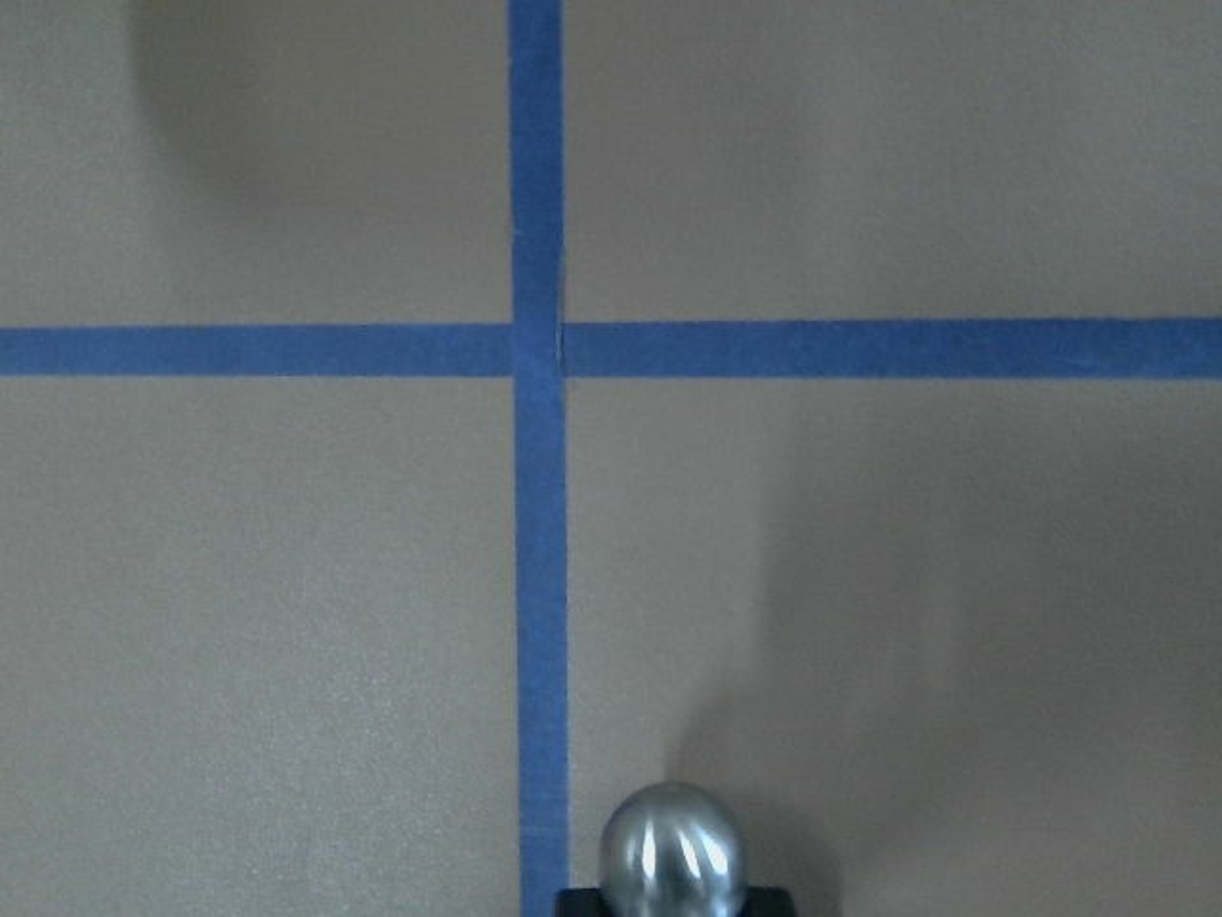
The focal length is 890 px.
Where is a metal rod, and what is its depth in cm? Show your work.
Position in the image: (674, 860)
Edge pixels: (600, 850), (741, 850)
Size in pixels = 741 - 600 = 141 px
Real size ≈ 2.4 cm
Depth = focal length * real size / size in pixels = 890 * 2.4 / 141 = 15.1 cm
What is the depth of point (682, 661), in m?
0.165
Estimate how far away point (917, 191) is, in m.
0.148
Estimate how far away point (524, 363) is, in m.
0.164
